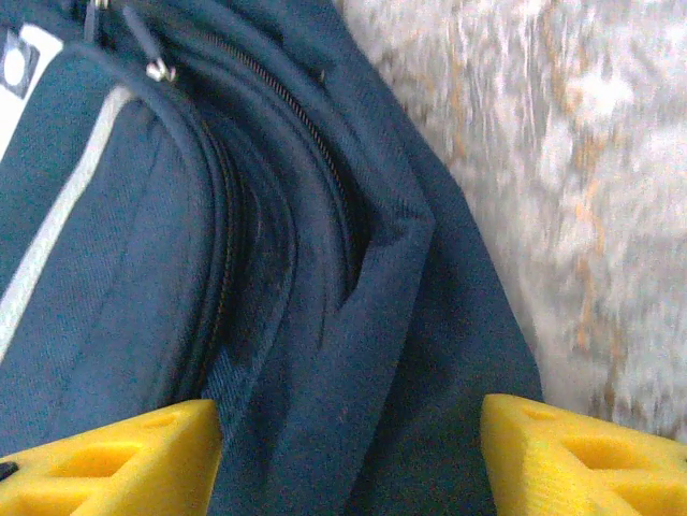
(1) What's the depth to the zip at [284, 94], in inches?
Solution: Estimated at 5.2 inches.
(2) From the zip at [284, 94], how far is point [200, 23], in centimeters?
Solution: About 5.1 centimeters.
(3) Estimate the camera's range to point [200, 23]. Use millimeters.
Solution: Maybe 151 millimeters.
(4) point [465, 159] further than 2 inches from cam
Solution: yes
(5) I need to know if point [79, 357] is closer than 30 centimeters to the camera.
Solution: yes
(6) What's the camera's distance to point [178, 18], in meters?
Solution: Depth: 0.155 meters.
